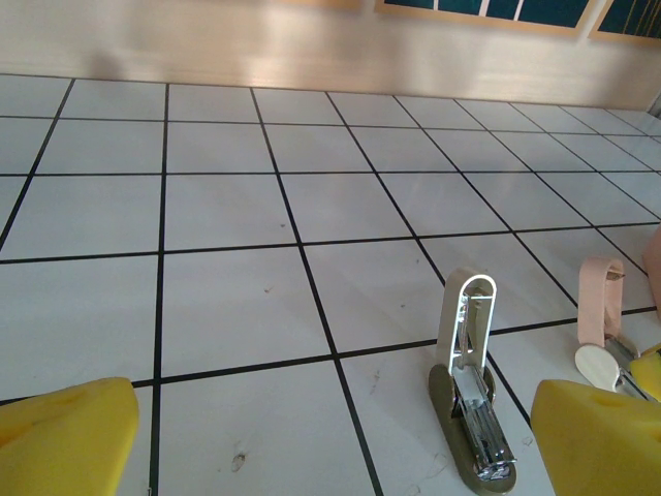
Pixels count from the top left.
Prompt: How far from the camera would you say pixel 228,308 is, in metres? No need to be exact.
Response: 0.26 metres

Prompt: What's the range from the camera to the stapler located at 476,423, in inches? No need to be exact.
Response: 8 inches

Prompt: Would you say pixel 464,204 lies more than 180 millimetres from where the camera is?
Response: yes

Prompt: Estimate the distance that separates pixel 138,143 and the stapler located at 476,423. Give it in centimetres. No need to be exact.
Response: 36 centimetres

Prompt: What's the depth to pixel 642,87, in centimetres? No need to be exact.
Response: 70 centimetres

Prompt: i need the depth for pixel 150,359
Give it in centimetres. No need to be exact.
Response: 22 centimetres

